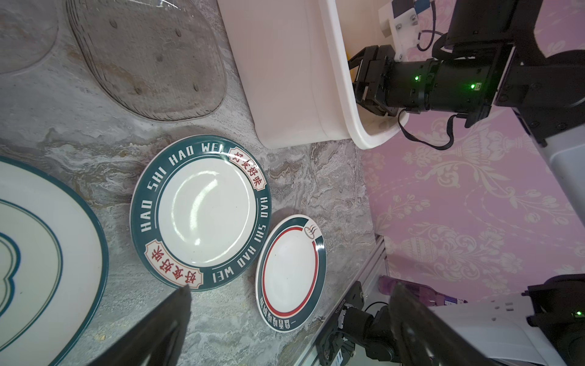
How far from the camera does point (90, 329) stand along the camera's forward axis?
188mm

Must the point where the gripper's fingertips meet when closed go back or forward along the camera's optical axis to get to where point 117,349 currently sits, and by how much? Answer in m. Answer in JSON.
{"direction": "back", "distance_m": 0.034}

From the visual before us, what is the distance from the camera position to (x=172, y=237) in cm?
23.5

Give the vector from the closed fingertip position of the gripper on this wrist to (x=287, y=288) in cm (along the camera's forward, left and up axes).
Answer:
(27.0, 0.6, -13.0)

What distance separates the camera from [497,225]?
51.2cm

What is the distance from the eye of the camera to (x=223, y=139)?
277 millimetres

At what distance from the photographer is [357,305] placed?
1.747ft

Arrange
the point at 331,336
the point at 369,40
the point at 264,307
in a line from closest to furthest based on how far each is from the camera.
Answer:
the point at 264,307
the point at 369,40
the point at 331,336

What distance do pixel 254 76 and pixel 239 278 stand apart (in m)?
0.27

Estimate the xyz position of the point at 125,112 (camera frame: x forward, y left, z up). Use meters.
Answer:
(0.216, 0.174, 0.067)

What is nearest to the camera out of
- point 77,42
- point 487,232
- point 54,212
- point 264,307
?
point 54,212

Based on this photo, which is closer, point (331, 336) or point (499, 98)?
point (499, 98)

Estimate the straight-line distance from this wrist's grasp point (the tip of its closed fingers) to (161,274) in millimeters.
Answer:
186

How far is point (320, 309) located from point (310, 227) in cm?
17.6

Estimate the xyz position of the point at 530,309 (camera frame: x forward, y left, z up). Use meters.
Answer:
(0.259, -0.304, -0.154)

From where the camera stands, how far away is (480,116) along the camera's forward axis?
23.0 centimetres

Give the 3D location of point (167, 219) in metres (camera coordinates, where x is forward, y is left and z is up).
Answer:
(0.233, 0.139, -0.042)

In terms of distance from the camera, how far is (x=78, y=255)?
0.18 meters

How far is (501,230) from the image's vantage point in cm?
50.8

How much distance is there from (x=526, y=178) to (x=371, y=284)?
0.44 m

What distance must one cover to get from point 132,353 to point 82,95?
0.767 feet

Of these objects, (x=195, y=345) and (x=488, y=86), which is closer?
(x=488, y=86)

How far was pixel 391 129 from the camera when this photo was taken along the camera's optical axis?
28.5 cm

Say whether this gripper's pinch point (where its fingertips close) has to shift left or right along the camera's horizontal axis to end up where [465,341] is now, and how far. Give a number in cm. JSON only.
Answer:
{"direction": "right", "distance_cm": 5.4}

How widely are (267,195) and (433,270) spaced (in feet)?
2.04

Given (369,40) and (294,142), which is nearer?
(294,142)

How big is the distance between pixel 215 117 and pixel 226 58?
0.296 feet
